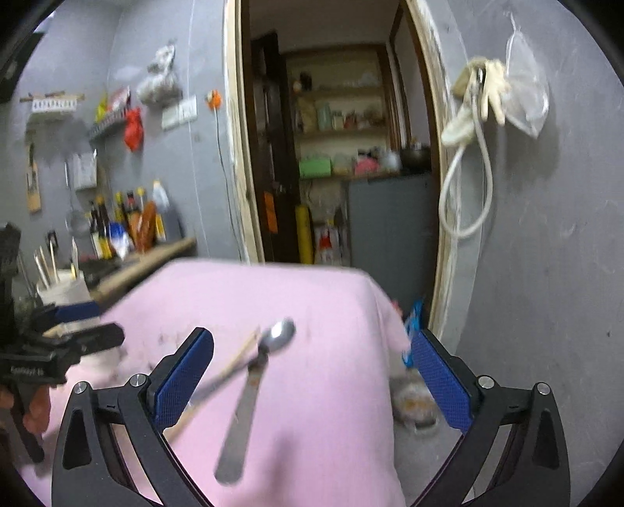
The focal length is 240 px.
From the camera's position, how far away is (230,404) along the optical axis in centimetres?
18.8

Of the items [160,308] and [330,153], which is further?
[330,153]

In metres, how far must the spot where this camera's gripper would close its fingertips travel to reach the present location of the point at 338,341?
0.149

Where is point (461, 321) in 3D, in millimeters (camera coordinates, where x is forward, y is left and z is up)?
(817, -620, -249)

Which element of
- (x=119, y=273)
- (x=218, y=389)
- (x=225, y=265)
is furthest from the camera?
(x=119, y=273)

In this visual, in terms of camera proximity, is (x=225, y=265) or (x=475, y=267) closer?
(x=225, y=265)

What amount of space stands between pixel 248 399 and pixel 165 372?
0.513 ft

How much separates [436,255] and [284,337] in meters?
0.782

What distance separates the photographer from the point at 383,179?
1.035 meters

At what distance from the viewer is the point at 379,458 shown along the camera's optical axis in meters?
0.133

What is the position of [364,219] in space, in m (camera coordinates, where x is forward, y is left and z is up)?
(1.107, -0.257, 0.194)

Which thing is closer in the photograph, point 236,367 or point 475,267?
point 236,367

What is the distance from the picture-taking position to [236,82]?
0.649m

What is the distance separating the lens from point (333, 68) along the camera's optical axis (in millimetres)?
1604

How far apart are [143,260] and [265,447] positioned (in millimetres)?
745

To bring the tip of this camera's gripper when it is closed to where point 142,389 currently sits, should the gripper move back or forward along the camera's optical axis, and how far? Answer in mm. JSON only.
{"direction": "back", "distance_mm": 74}

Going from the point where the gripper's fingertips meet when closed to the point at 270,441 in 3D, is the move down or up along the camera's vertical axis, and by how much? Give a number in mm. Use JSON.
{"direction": "down", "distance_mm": 107}

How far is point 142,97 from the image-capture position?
1.915 ft

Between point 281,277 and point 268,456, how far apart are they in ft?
1.074

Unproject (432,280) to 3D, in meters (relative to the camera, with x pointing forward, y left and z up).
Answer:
(0.921, -0.518, -0.087)

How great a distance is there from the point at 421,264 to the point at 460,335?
446mm

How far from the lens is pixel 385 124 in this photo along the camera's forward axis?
1.727 m

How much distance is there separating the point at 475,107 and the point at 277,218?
1259 millimetres

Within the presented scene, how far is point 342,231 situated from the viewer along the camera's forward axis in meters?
1.760

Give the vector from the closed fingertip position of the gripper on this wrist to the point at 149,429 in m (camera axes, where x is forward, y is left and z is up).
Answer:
(-0.088, 0.044, -0.009)

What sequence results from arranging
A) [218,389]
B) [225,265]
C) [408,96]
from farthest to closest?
[408,96], [225,265], [218,389]

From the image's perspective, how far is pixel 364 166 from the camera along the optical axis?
1.651m
